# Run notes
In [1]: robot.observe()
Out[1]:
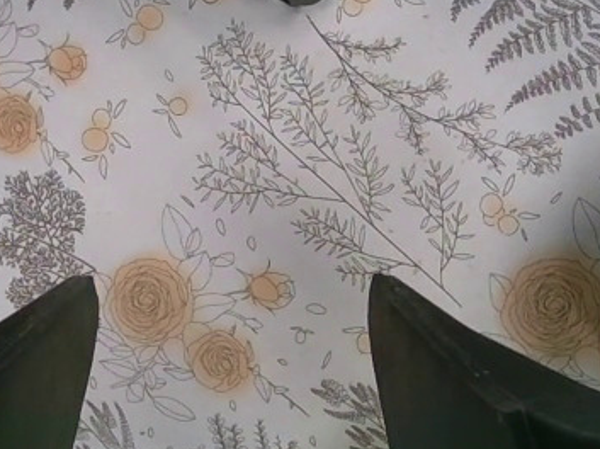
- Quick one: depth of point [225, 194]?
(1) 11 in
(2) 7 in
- 1
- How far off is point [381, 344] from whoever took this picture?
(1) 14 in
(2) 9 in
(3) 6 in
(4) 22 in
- 3
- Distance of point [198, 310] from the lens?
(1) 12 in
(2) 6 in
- 1
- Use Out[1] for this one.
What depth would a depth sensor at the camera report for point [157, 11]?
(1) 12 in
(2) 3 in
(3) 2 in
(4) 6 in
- 1
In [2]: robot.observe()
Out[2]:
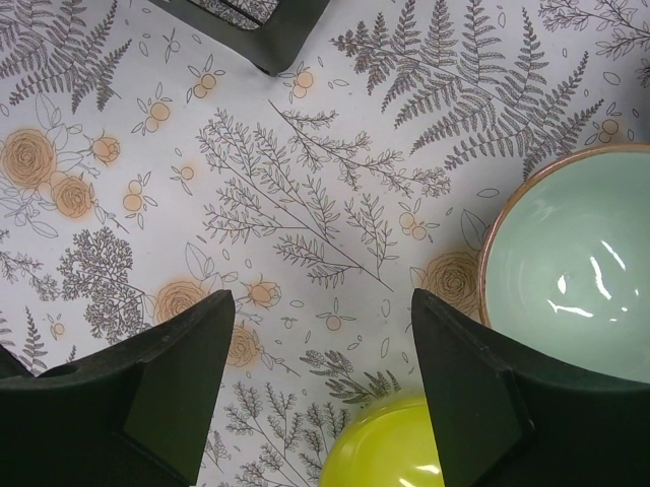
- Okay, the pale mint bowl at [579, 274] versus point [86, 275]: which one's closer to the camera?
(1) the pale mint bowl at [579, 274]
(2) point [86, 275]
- 1
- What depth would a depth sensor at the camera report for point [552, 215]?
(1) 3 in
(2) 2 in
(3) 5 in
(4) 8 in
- 4
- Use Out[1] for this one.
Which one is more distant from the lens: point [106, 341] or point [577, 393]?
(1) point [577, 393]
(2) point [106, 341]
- 2
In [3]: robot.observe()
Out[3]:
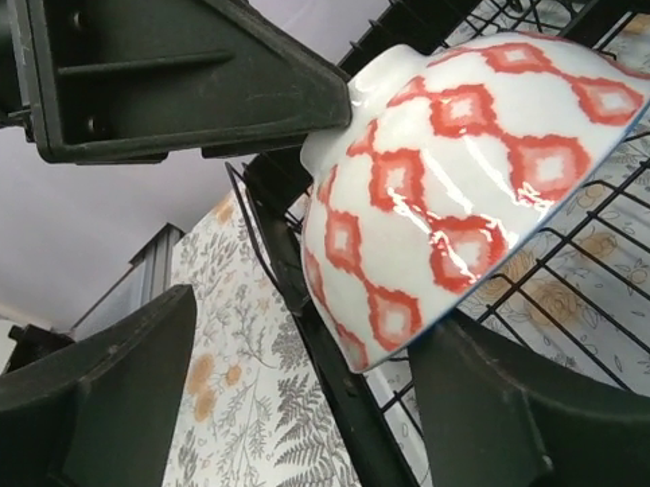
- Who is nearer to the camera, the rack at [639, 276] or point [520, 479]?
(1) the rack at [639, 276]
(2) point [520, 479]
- 2
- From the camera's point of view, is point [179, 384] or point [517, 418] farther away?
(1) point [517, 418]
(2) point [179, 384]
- 2
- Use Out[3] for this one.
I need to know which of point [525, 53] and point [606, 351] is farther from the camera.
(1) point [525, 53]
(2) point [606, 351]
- 2
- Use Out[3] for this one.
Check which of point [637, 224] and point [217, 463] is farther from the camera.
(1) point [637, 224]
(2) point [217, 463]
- 2
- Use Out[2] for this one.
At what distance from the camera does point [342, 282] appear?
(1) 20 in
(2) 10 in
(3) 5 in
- 2
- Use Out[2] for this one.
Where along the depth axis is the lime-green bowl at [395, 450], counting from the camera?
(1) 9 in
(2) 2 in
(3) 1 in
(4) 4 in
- 1
